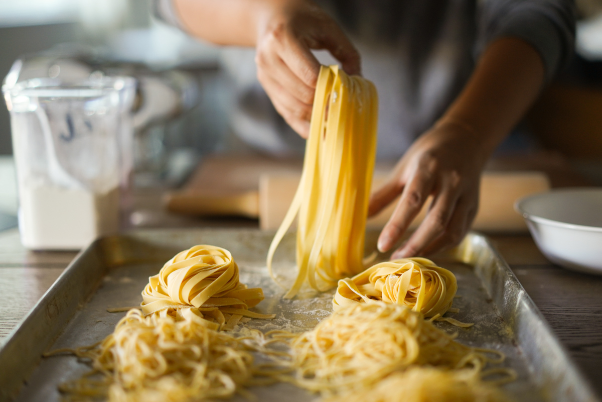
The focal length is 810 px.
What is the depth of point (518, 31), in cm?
90.6
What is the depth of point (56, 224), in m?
0.81
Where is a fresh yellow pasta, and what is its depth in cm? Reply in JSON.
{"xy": [334, 181], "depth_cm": 73.5}
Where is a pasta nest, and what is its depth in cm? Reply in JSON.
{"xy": [374, 347], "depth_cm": 59.1}
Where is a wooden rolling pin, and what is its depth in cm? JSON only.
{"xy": [287, 186], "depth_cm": 89.5}
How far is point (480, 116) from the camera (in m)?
0.83
